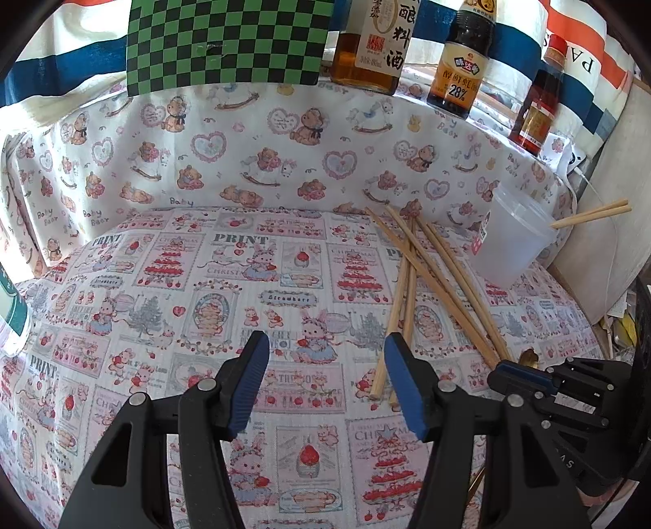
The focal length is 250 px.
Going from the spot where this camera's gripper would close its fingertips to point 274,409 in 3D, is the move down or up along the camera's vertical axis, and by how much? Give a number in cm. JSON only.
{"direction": "down", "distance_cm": 4.9}

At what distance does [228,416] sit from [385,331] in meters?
0.148

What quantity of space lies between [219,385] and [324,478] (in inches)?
3.74

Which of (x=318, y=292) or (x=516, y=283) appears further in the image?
(x=516, y=283)

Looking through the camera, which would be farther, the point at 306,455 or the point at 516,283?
the point at 516,283

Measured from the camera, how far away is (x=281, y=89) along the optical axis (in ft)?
0.580

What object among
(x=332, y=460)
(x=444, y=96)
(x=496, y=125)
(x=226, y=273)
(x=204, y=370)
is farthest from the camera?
(x=496, y=125)

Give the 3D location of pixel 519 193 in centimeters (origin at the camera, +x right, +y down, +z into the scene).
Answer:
(25.3, -10.2, 23.8)

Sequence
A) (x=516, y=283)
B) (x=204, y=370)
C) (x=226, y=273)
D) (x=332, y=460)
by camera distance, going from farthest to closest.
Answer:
1. (x=516, y=283)
2. (x=226, y=273)
3. (x=204, y=370)
4. (x=332, y=460)

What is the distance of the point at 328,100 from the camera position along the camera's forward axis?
0.627 feet

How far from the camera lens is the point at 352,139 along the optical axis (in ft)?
0.737

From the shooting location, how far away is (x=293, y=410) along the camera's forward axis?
0.445ft

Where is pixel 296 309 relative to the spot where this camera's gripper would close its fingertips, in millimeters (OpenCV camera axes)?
(-21, -6, 59)

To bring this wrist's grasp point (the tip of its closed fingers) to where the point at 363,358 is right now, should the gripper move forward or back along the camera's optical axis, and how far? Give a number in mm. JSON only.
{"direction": "forward", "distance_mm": 38}

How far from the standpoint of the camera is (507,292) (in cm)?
25.1

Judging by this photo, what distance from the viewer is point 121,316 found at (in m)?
0.149

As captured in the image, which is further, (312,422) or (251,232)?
(251,232)

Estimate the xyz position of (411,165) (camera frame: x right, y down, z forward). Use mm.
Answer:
(100, -121, 255)

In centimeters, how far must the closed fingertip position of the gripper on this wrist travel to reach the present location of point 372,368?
5.8

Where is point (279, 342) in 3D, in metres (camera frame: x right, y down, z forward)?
(-0.031, 0.049, 0.167)

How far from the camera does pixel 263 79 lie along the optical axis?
154 millimetres

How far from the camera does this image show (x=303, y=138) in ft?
0.701

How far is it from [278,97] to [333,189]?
11.7cm

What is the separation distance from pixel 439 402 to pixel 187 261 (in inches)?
8.50

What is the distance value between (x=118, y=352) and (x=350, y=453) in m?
0.174

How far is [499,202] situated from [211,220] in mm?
312

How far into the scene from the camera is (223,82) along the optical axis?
148 mm
